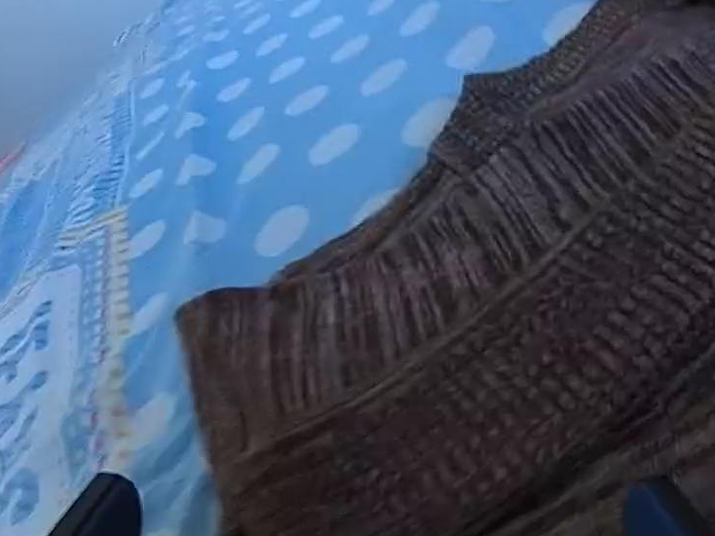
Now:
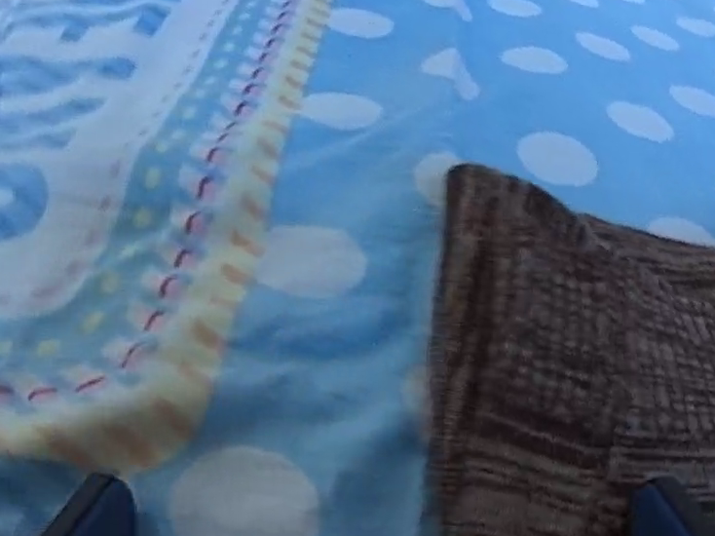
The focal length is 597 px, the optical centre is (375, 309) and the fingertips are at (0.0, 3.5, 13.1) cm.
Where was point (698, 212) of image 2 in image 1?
[385, 180]
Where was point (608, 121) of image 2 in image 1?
[311, 167]
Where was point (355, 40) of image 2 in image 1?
[146, 255]
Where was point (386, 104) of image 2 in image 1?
[167, 290]
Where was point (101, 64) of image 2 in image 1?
[31, 384]
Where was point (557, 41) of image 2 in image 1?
[274, 128]
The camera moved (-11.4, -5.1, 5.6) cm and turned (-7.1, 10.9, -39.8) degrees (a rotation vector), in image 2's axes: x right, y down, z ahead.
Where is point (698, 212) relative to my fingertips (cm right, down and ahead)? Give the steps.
In image 1: (385, 180)
Lens distortion: too large to triangulate
Estimated depth ≈ 19.3 cm
Right of the camera ≈ 11.8 cm
Down from the camera ≈ -3.5 cm
Offset = (right, down, depth) − fingertips = (11.8, -3.5, 19.3) − (0.0, 3.5, 13.1) = (11.8, -7.0, 6.2) cm
Is that point where the fingertips would close? no
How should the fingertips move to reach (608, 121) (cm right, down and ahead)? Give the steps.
In image 1: (311, 167)
Lens distortion: too large to triangulate
Estimated depth ≈ 22.4 cm
Right of the camera ≈ 9.6 cm
Down from the camera ≈ -7.7 cm
Offset = (right, down, depth) − fingertips = (9.6, -7.7, 22.4) − (0.0, 3.5, 13.1) = (9.6, -11.2, 9.3) cm
Is that point where the fingertips would close? no
